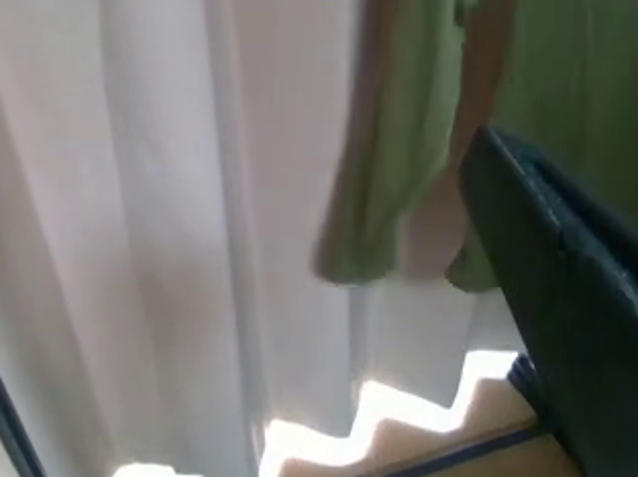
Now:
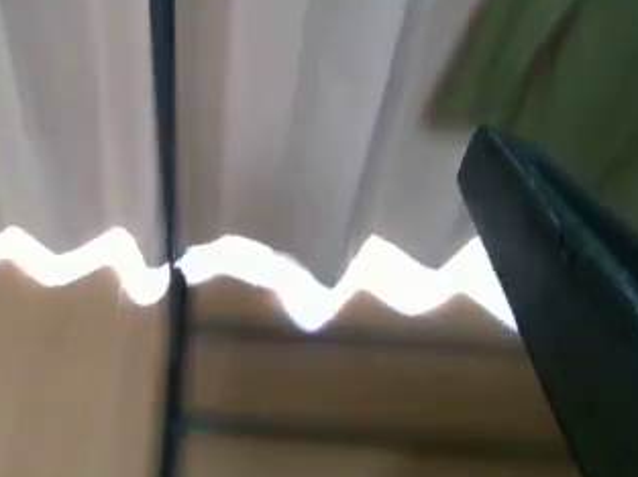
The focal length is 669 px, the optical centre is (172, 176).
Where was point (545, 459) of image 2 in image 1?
out of view
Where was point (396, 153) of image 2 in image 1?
[267, 341]
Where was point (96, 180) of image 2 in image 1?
out of view
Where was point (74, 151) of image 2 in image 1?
out of view
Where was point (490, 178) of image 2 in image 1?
on the gripper
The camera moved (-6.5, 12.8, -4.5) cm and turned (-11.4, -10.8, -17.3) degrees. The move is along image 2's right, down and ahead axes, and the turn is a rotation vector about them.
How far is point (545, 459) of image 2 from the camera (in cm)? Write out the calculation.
Match in image 1: out of view, so can't triangulate
Depth ~ 93.1 cm
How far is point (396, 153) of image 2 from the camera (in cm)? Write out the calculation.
Match in image 1: (267, 341)
Lens distortion: small
With the camera's turn undone = (267, 341) rotated by (11.4, 10.8, 17.3) degrees = (359, 250)
Disparity in y = 250 - 153 = 97 px
Pixels from centre = 250 - 176 = 74 px
Depth = (focal length * move down - pixels from centre * move ahead) / disparity = (669 * 12.8 - 74 * (-4.5)) / 97 = (8563.2 - (-333)) / 97 = 8896.2 / 97 = 91.7 cm
